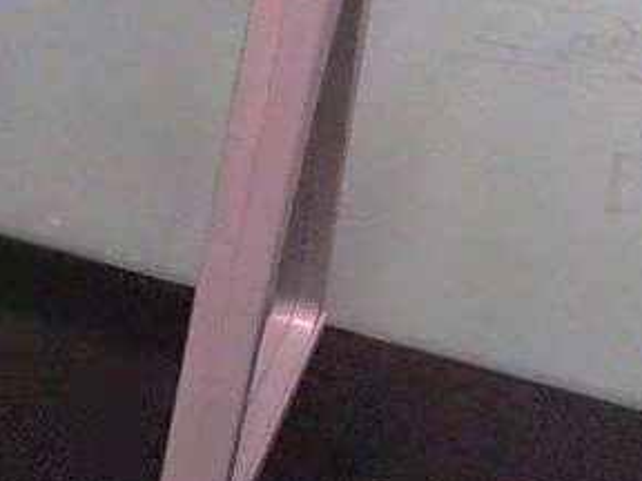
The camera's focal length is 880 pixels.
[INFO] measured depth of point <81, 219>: 45.2 cm.
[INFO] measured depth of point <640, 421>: 40.3 cm.
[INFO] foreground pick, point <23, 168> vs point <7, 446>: Point <7, 446>.
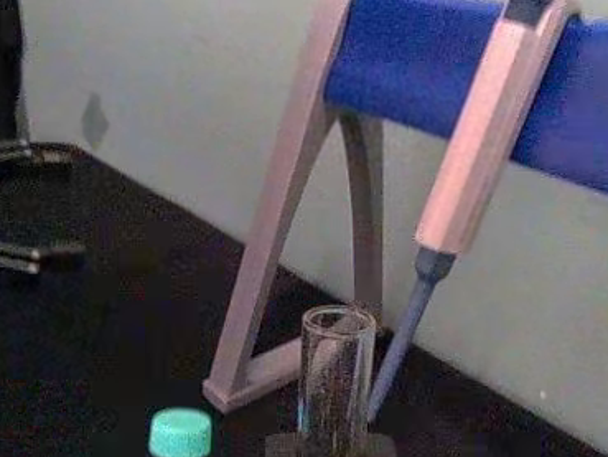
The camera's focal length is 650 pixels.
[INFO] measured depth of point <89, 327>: 50.6 cm.
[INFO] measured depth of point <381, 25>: 35.3 cm.
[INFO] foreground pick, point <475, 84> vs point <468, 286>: Point <475, 84>.
